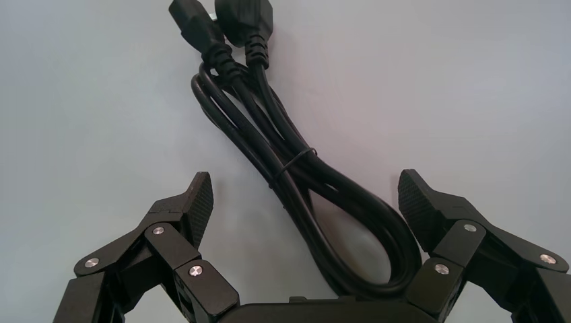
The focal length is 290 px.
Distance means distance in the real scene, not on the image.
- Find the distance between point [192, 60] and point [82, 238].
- A straight line from point [192, 60] to point [82, 238] would be 16.2 centimeters long.
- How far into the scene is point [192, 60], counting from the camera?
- The range from the camera to point [192, 60] is 24.2 centimeters.
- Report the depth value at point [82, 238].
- From the viewpoint of this photo, point [82, 238] is 21.5 centimeters away.
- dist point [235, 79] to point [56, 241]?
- In the real scene, point [235, 79] and point [56, 241] are separated by 18.1 centimeters, point to point.
